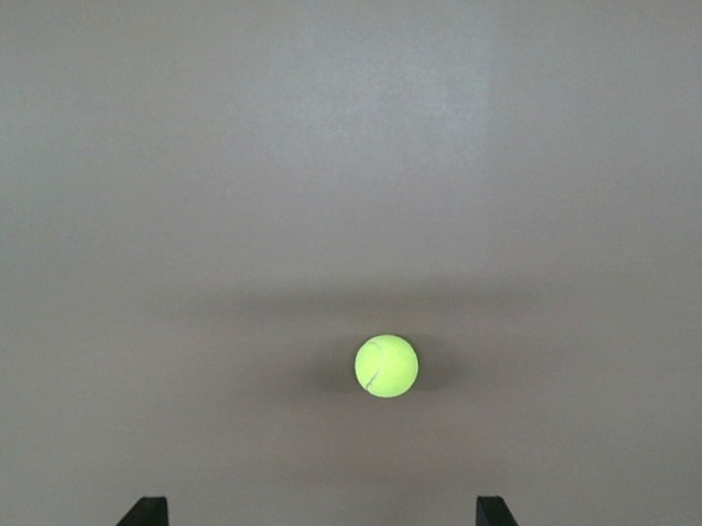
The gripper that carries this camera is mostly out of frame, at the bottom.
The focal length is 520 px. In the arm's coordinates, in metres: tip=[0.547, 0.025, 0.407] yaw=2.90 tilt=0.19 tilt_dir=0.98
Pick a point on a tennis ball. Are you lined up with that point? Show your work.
Tennis ball: at (387, 363)
Going straight down, the gripper lands at: (371, 266)
Gap right in the image ≈ 0.016 m
Gap up in the image ≈ -0.083 m
Image right, in the arm's axes = (cos(yaw), sin(yaw)) = (cos(2.90), sin(2.90)) = (-0.971, 0.239)
Image up, in the arm's axes = (-sin(yaw), cos(yaw)) = (-0.239, -0.971)
Move = gap right * image right + gap up * image up = 0.016 * (-0.971, 0.239) + (-0.083) * (-0.239, -0.971) = (0.004, 0.084) m
Goal = tip + move = (0.547, 0.025) + (0.004, 0.084) = (0.551, 0.109) m
Length of the move = sqrt(0.004^2 + 0.084^2) = 0.084 m
Lined up (within 0.02 m)? 0.084 >= 0.02, so no
